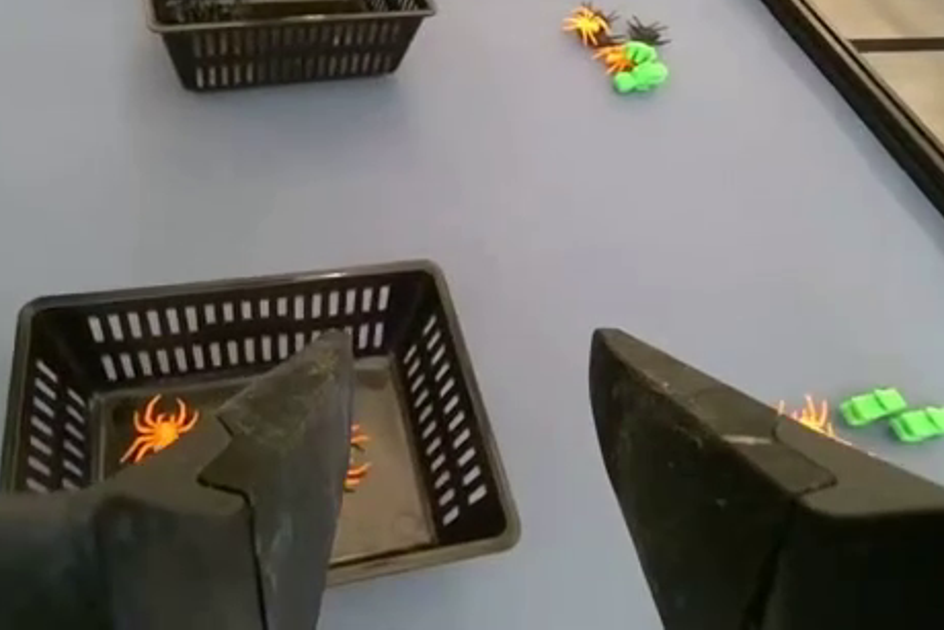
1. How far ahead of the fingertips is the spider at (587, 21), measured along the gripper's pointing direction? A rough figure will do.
41 centimeters
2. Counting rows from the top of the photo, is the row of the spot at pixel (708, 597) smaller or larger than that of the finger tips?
larger
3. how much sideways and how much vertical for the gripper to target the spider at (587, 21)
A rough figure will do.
12 centimeters to the right, 5 centimeters up
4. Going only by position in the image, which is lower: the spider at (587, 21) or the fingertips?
the fingertips
